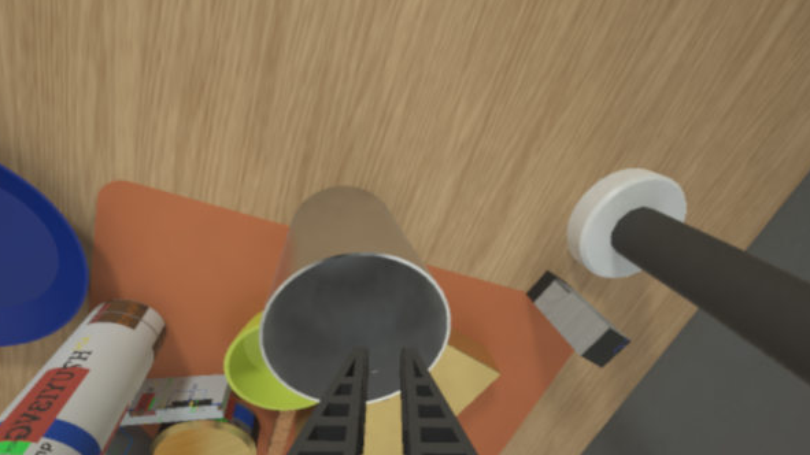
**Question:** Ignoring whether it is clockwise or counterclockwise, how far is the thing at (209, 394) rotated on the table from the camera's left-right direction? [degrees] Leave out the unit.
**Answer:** 5

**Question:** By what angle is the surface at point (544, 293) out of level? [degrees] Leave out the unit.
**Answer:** 90

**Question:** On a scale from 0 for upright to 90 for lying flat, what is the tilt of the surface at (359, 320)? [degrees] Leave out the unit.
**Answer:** 3

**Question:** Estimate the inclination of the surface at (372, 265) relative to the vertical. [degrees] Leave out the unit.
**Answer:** 90

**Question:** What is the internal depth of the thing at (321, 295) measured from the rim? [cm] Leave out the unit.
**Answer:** 11.0

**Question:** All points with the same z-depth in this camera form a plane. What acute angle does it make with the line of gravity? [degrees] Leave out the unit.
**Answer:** 64

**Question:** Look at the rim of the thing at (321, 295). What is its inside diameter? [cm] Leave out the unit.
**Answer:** 9.0

